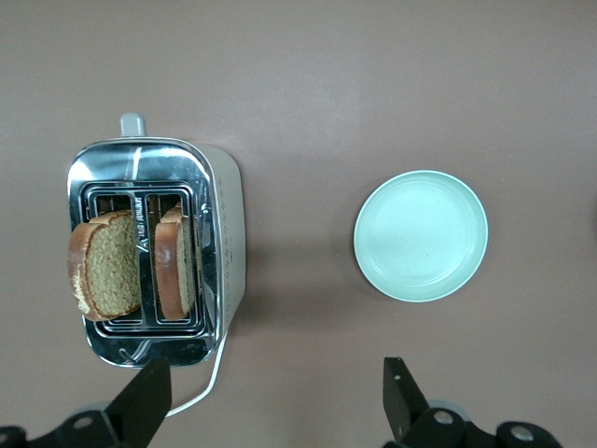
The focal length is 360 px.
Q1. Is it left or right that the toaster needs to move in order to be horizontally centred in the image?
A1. Right

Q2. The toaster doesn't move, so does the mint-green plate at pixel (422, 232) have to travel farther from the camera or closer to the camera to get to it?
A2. Closer

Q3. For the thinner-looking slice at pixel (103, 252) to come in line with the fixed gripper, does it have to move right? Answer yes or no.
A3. Yes

